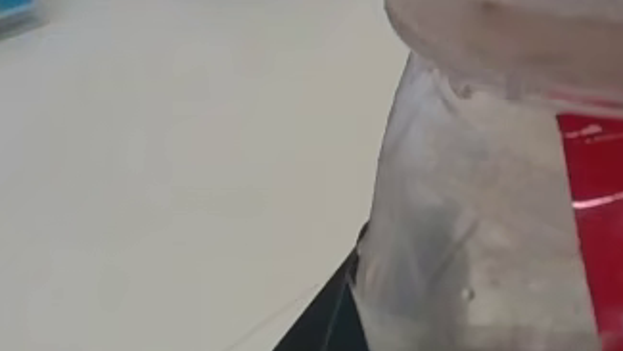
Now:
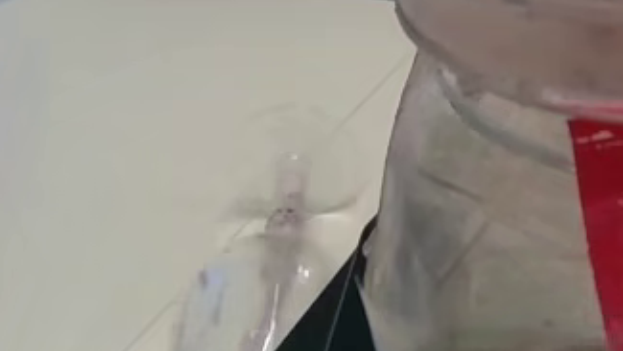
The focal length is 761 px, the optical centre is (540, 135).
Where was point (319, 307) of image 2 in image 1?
on the gripper
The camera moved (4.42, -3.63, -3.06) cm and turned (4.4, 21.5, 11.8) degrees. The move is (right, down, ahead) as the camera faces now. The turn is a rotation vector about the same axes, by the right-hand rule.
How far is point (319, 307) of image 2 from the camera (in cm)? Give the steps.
Match in image 1: it moves with the camera, so can't triangulate
Estimated depth ≈ 7.2 cm
